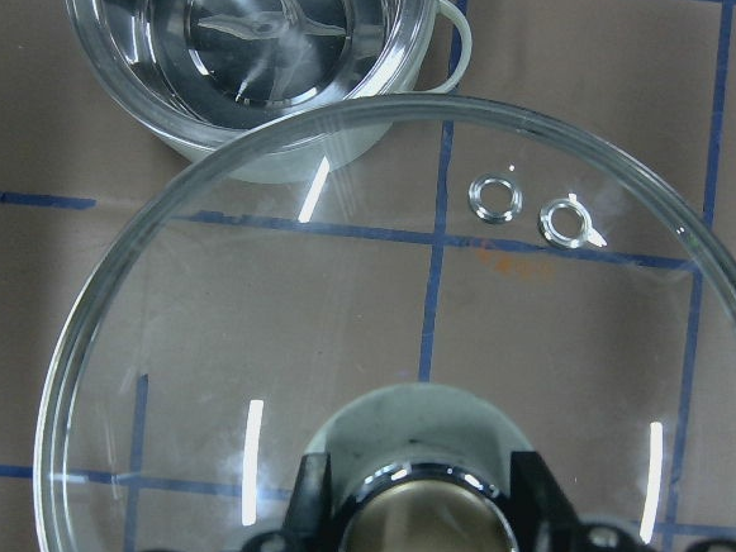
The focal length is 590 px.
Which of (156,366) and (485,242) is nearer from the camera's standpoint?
(156,366)

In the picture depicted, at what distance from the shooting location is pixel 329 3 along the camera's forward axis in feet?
1.531

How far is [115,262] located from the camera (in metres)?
0.199

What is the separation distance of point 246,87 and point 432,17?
16.2cm

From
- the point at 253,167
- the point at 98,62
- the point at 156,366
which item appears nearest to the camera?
the point at 253,167

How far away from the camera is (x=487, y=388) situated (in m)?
0.518

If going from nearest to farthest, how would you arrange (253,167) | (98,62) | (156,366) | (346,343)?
(253,167), (98,62), (156,366), (346,343)

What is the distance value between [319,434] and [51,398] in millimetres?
97

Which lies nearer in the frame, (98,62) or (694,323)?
(98,62)

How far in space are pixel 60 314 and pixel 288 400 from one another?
221 mm

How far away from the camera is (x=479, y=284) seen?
1.694ft

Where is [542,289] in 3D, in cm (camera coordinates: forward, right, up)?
(51.7, 15.4, -1.2)

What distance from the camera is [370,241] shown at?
20.09 inches

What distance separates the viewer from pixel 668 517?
1.705ft

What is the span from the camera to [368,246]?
0.510 metres

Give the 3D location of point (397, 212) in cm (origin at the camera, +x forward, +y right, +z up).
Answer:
(50.6, 2.5, 5.5)

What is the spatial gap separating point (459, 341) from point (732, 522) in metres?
0.291

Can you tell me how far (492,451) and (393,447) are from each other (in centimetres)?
2.6

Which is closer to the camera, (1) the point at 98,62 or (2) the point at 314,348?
(1) the point at 98,62

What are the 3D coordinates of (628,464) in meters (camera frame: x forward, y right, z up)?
(0.519, 0.231, -0.167)

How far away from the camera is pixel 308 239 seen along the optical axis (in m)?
0.494

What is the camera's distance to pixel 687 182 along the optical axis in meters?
0.517

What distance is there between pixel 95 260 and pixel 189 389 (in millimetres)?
150
